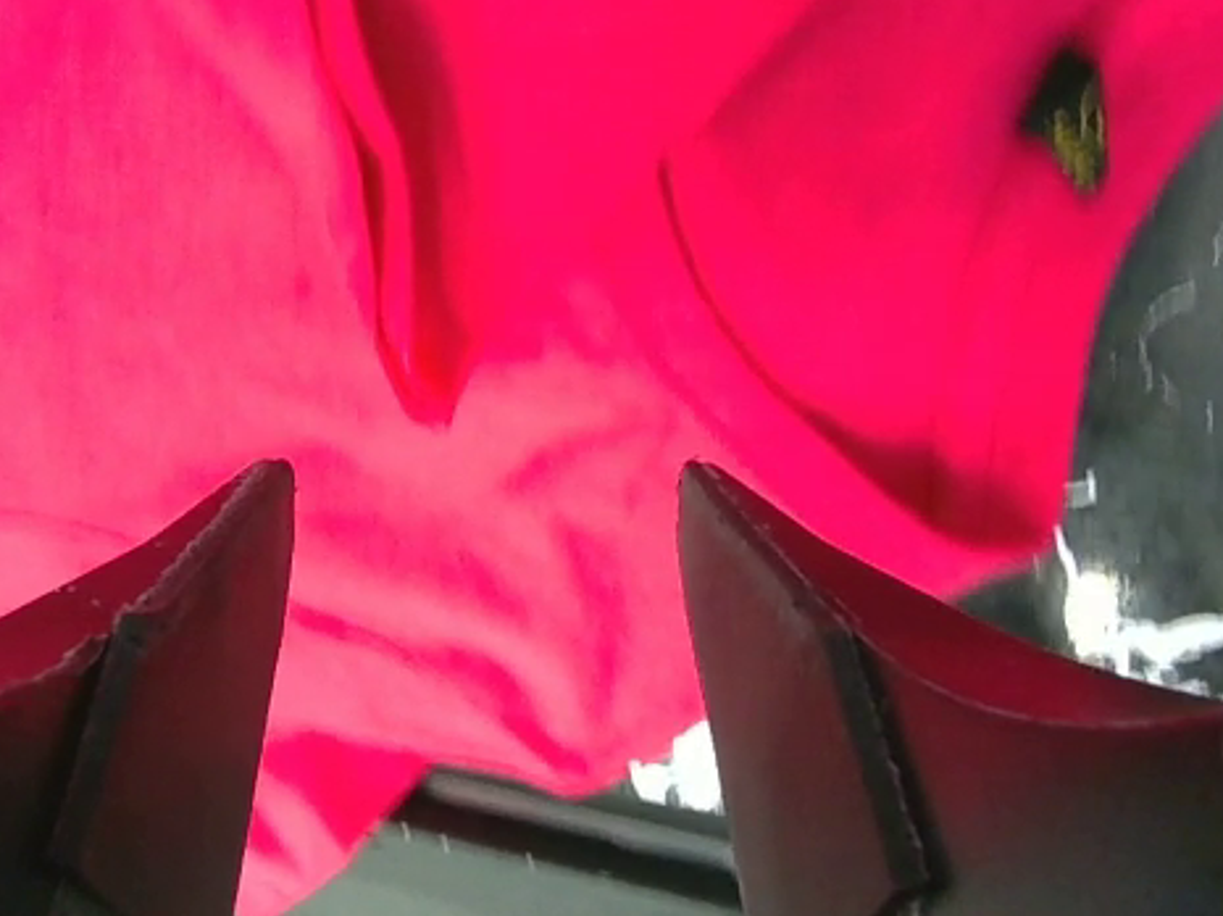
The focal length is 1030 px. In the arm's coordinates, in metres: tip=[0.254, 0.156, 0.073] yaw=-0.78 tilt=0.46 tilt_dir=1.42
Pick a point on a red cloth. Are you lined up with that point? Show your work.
Red cloth: pixel (479, 119)
Going straight down, the gripper lands at: (576, 299)
Offset right in the picture ≈ -0.019 m
Offset up in the picture ≈ 0.035 m
Picture right, in the arm's axes = (cos(yaw), sin(yaw)) = (cos(-0.78), sin(-0.78)) = (0.711, -0.703)
Picture up, in the arm's axes = (-sin(yaw), cos(yaw)) = (0.703, 0.711)
Move = offset right * picture right + offset up * picture up = -0.019 * (0.711, -0.703) + 0.035 * (0.703, 0.711) = (0.011, 0.038) m
Target = tip + move = (0.254, 0.156) + (0.011, 0.038) = (0.265, 0.194) m
Distance to move = sqrt(0.011^2 + 0.038^2) = 0.040 m
Lined up (within 0.02 m)? 0.040 >= 0.02, so no
